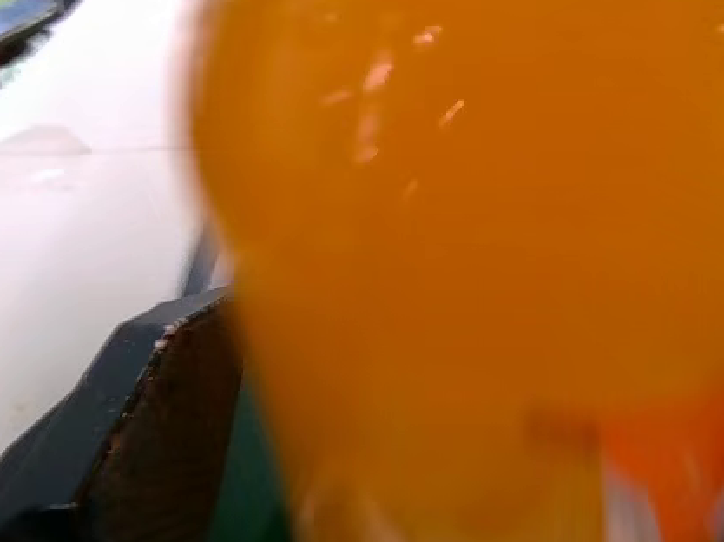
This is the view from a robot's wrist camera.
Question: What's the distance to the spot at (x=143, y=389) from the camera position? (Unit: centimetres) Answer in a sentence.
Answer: The spot at (x=143, y=389) has a depth from the camera of 6.7 cm.

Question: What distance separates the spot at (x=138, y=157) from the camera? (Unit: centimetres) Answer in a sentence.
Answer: In camera coordinates, the spot at (x=138, y=157) has a depth of 33.8 cm.

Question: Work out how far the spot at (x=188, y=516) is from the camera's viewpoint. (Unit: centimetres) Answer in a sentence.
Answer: Looking through the camera, the spot at (x=188, y=516) is about 7.4 cm away.

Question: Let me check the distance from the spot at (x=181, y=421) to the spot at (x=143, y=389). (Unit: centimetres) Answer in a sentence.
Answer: Taking depth into account, the spot at (x=181, y=421) and the spot at (x=143, y=389) are 0.8 cm apart.

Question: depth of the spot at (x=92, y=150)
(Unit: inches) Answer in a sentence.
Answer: Seen from the camera, the spot at (x=92, y=150) lies at a depth of 13.6 in.

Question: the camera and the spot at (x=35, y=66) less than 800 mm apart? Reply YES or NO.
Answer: YES

